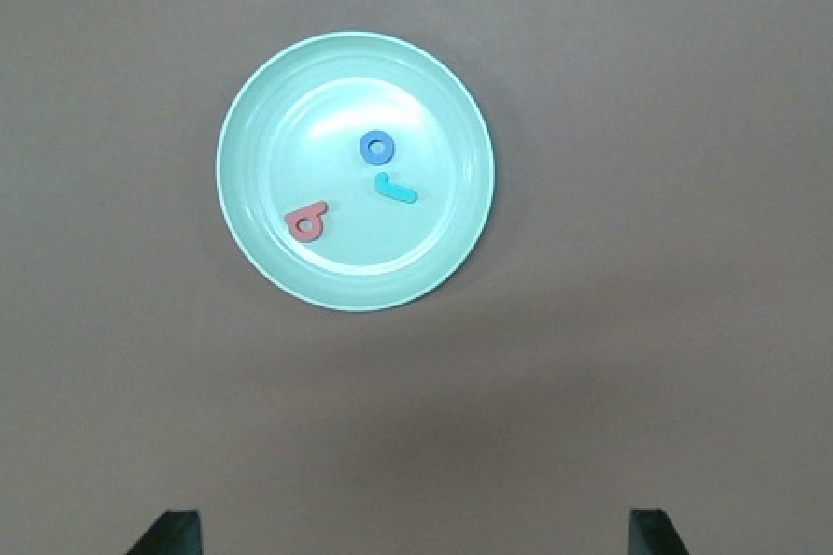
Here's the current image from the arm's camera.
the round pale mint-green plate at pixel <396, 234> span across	0.20 metres
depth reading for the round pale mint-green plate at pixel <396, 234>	0.54 metres
